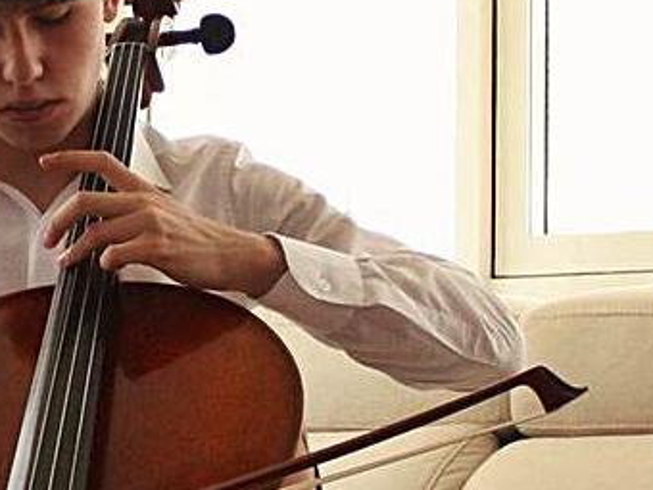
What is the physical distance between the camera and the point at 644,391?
7.95 feet

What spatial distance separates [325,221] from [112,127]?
202 millimetres

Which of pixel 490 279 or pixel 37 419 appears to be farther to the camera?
pixel 490 279

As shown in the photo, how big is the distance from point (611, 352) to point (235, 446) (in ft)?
3.45

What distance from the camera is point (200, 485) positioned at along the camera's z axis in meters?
1.45

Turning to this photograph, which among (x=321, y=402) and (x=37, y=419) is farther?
(x=321, y=402)

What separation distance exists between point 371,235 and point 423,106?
183cm

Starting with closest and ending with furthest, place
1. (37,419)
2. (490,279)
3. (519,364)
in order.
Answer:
(37,419) < (519,364) < (490,279)

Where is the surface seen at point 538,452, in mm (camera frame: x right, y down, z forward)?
(223, 220, 2461)

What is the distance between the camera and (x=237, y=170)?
180 cm

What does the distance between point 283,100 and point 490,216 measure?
0.39 m

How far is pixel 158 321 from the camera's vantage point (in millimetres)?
1535

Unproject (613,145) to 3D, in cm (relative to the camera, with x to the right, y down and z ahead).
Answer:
(42, -15, 343)

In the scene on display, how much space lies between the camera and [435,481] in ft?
8.26

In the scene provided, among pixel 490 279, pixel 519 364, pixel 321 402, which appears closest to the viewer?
pixel 519 364

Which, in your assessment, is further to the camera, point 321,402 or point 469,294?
point 321,402

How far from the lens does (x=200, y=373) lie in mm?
1497

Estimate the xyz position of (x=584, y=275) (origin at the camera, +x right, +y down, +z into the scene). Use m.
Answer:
(0.37, 0.04, 3.38)

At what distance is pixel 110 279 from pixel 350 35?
6.90 ft

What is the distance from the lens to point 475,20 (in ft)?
11.4

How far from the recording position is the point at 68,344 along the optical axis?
58.7 inches

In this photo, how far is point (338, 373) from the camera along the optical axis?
260cm

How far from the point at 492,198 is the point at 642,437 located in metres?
1.10
